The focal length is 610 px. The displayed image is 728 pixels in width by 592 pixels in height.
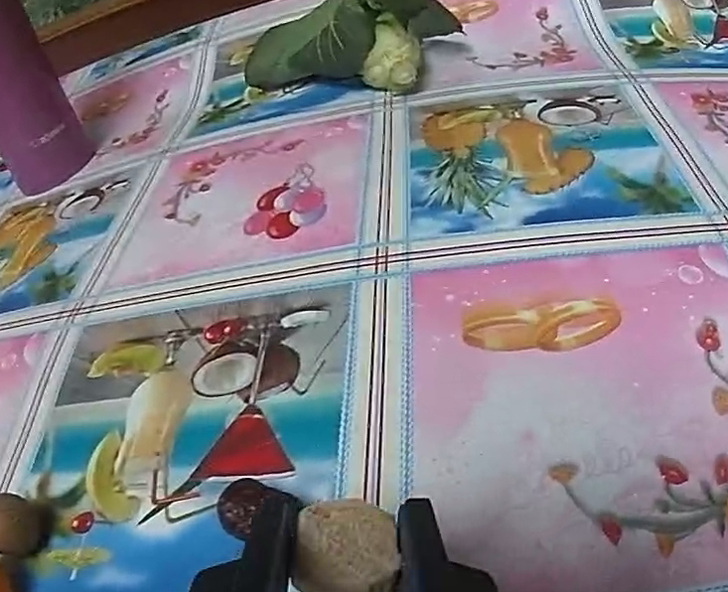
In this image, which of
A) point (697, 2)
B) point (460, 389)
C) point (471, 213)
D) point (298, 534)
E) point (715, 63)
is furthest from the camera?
point (697, 2)

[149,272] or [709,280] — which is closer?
[709,280]

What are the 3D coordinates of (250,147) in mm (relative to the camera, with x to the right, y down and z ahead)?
(-66, -88, 349)

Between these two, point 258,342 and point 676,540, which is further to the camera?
point 258,342

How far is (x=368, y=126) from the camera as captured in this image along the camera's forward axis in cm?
33.5

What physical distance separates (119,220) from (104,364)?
0.120m

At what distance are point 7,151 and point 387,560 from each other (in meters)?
0.399

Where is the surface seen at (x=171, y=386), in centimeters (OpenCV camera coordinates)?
(-7.2, 3.3, 21.8)

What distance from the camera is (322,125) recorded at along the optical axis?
0.348 metres

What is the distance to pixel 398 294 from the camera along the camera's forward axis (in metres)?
0.226

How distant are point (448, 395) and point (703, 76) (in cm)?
27.8

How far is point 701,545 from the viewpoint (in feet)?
0.437

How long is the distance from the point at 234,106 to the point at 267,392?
26.7 cm

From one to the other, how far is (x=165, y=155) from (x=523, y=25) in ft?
0.853

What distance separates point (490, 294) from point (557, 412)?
0.184 ft

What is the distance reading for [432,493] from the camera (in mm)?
164

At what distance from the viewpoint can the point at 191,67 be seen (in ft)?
1.508

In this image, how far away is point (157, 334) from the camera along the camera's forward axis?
241 mm

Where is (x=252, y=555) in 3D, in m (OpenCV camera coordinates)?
(-0.019, 0.044, 0.096)

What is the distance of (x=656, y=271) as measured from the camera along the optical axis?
0.207 metres

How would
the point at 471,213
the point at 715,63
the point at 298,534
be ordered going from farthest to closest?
1. the point at 715,63
2. the point at 471,213
3. the point at 298,534

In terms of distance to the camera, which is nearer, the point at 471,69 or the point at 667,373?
the point at 667,373

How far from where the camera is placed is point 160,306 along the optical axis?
0.254m
